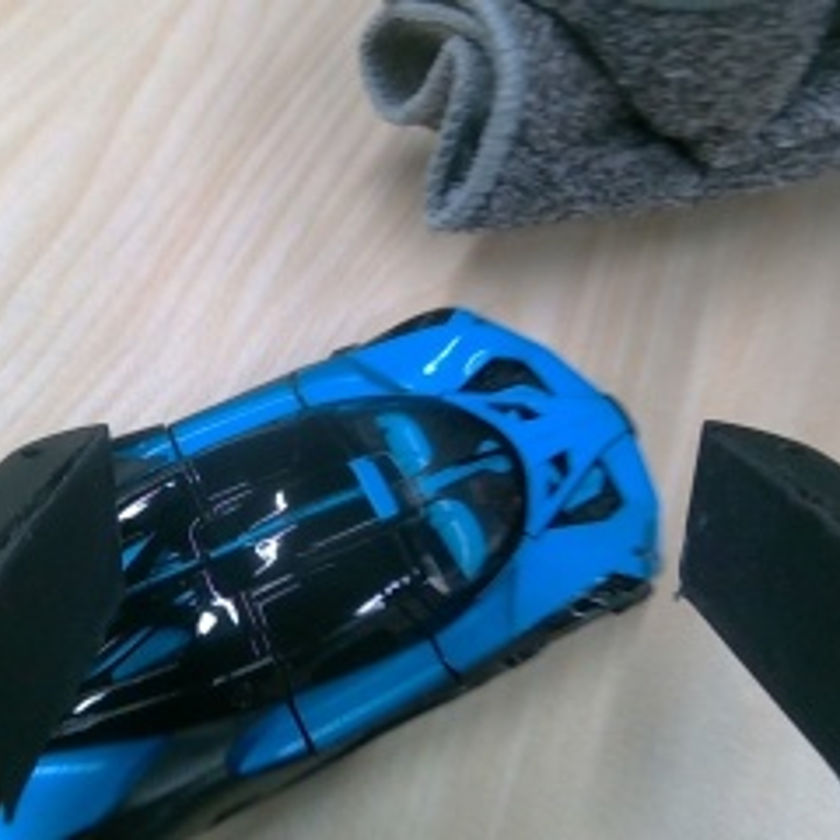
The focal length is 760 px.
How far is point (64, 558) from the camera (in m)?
0.078
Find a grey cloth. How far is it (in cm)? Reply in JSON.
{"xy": [610, 106], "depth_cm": 16.0}
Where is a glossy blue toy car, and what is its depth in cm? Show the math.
Pixel: (386, 516)
Edge pixels: (162, 427), (331, 754)
Size in the image = sqrt((331 - 162)**2 + (754 - 427)**2) = 368 px
Actual size ~ 6.2 cm
Depth = focal length * actual size / size in the image = 760 * 6.2 / 368 = 12.8 cm
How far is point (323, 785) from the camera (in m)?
0.132
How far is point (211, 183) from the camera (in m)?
0.201
